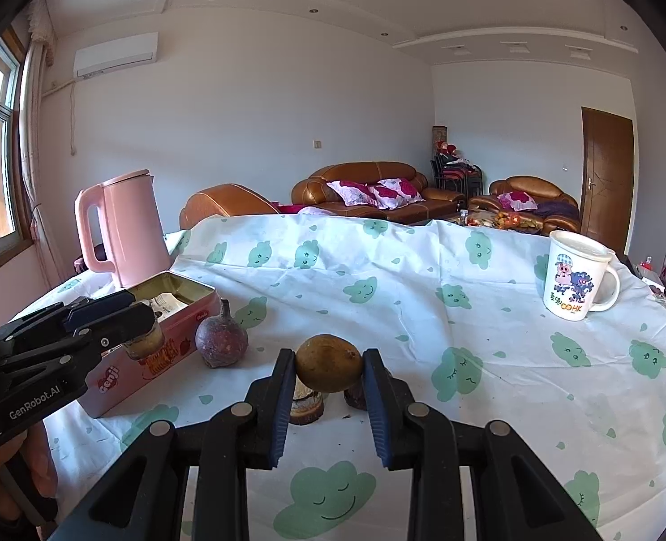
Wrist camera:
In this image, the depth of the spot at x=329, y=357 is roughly 10.8 centimetres.
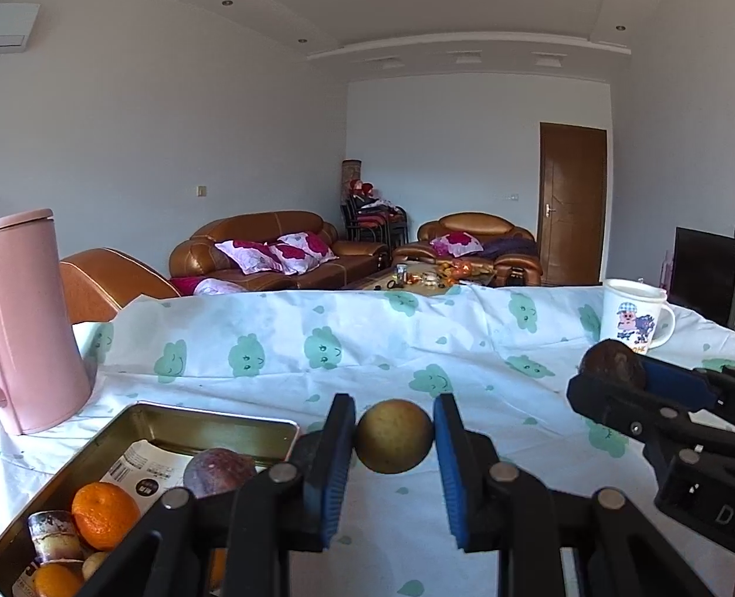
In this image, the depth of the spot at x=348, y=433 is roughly 10.3 centimetres.
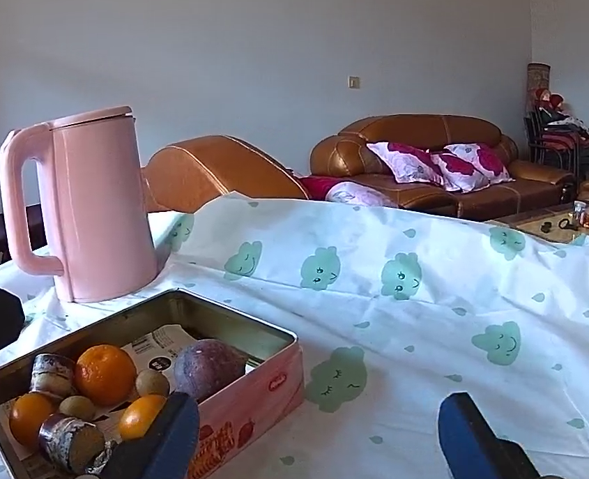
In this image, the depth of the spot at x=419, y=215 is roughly 48.1 centimetres.
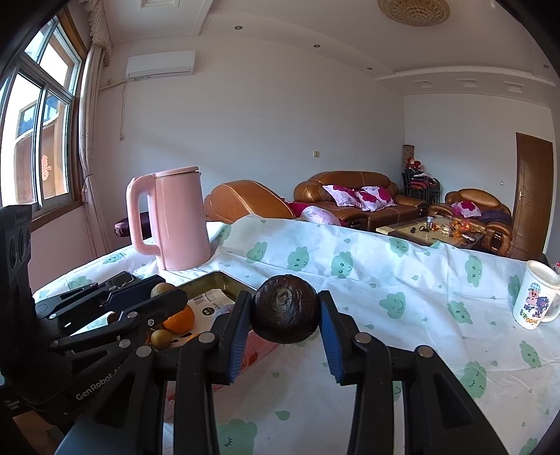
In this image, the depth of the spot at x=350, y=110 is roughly 294.8 centimetres.
